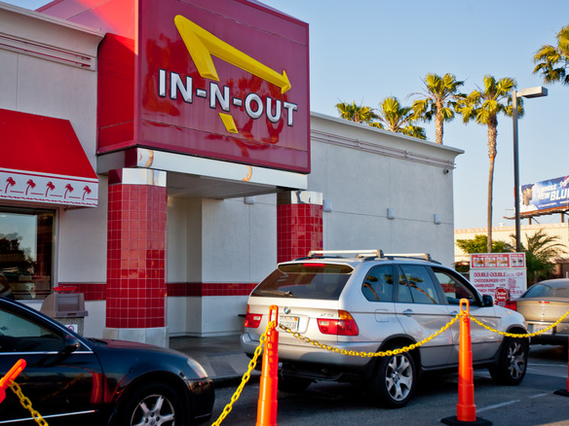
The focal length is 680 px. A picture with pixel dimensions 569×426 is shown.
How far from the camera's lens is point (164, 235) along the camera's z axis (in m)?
11.8

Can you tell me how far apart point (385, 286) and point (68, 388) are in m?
4.12

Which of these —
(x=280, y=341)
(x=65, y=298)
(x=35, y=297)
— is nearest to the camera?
(x=280, y=341)

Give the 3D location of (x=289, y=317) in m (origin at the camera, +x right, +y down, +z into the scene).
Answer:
(0.06, 1.22, 7.94)

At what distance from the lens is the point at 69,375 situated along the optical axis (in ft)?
17.8

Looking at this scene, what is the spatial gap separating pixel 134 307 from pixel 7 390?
6416 mm

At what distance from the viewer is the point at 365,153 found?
19.3 metres

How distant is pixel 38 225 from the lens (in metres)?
11.9

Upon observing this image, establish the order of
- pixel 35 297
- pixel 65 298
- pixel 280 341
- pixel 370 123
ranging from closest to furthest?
pixel 280 341
pixel 65 298
pixel 35 297
pixel 370 123

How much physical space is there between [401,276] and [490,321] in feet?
5.81

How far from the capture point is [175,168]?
12020mm

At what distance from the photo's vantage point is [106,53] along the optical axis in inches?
487

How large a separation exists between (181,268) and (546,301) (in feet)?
25.3

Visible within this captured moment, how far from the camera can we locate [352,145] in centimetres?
1876

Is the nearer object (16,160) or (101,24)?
(16,160)

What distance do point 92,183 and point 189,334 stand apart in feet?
17.1

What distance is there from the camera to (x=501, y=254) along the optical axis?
16324mm

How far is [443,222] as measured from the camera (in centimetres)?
2225

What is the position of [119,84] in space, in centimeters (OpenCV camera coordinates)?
(-290, -227, 1200)

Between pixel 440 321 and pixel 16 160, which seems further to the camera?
pixel 16 160

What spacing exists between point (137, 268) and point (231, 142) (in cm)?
313

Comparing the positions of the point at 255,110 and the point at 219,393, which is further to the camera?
the point at 255,110

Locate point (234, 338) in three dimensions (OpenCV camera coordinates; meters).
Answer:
(-1.08, 2.73, 14.76)
